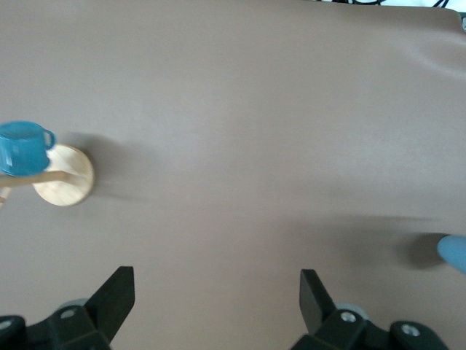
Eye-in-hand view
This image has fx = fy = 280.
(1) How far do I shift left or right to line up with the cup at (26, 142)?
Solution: Left: 0.32 m
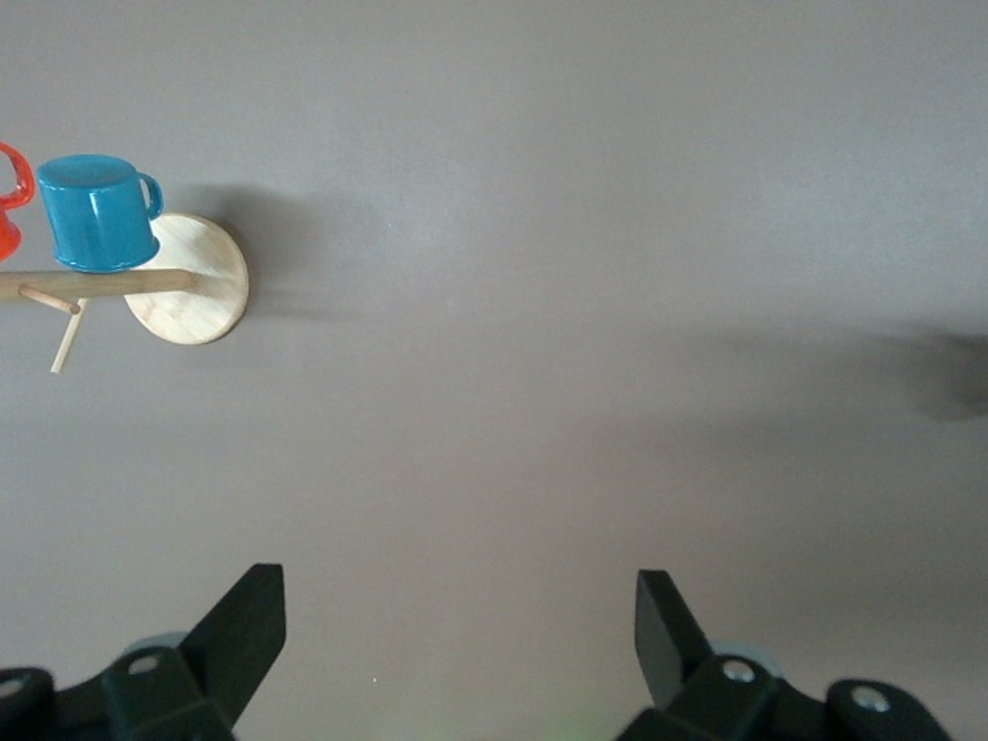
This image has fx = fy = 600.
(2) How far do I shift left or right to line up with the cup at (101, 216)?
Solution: Left: 0.29 m
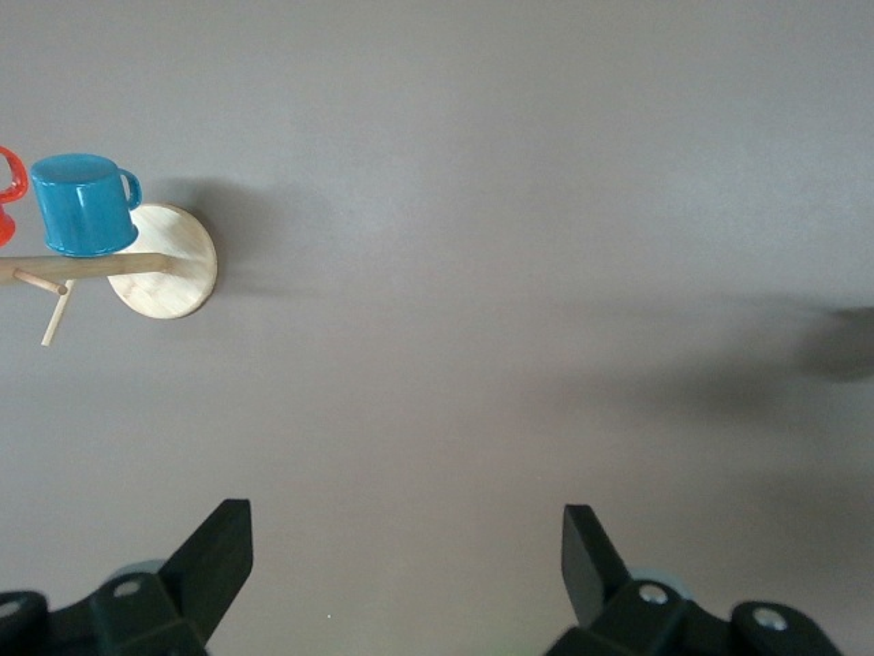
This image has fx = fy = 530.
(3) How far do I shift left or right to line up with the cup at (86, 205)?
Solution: Left: 0.29 m
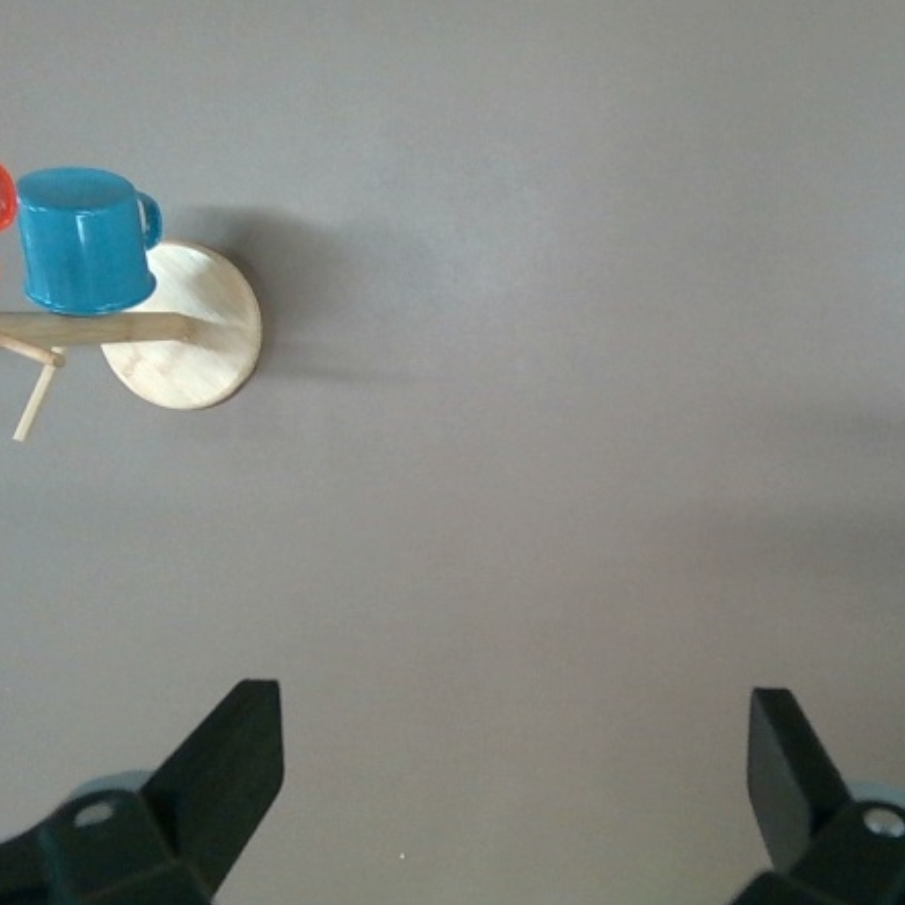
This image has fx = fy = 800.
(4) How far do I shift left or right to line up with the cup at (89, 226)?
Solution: Left: 0.27 m
